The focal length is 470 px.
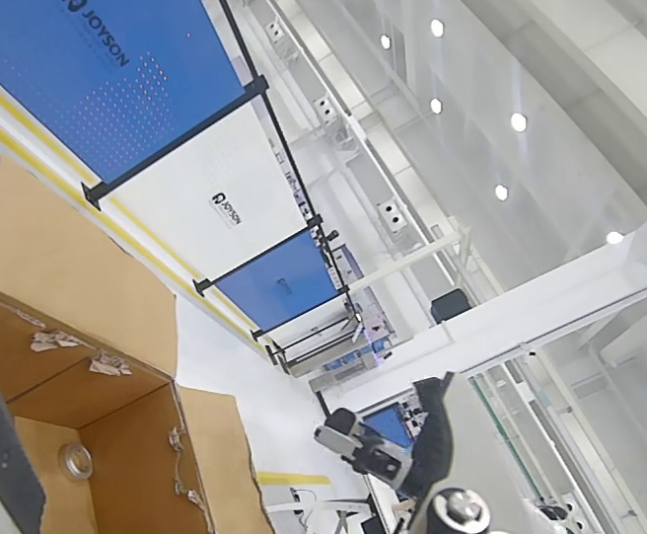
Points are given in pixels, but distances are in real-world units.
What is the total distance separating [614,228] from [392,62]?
11.085 feet

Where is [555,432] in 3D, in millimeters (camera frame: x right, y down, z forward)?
(2970, 2135, 6457)

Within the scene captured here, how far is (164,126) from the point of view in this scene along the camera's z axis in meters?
2.617

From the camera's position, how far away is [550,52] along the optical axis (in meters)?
5.922

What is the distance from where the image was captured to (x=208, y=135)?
2.786m

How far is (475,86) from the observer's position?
20.747 ft

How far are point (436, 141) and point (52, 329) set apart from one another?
22.815ft

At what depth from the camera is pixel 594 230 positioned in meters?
5.914

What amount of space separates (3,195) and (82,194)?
2580 millimetres

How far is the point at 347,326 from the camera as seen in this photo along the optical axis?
5694mm

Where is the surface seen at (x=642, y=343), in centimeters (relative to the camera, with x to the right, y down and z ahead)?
(381.5, 94.2, 638.5)

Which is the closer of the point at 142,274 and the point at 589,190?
the point at 142,274

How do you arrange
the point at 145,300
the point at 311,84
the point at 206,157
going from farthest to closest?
the point at 311,84 → the point at 206,157 → the point at 145,300

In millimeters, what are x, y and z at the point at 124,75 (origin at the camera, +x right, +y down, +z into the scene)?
(-943, -930, 2284)

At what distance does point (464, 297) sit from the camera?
631.5 centimetres

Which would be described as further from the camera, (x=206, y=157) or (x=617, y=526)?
(x=617, y=526)

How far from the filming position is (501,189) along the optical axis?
6.562 metres

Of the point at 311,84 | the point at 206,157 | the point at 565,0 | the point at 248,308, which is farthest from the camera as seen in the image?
the point at 311,84

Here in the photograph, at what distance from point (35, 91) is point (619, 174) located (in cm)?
597.1

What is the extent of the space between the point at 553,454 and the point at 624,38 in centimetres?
469.2

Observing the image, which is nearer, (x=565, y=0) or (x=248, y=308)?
(x=248, y=308)

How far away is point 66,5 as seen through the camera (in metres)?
1.919

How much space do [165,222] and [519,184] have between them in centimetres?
472.5
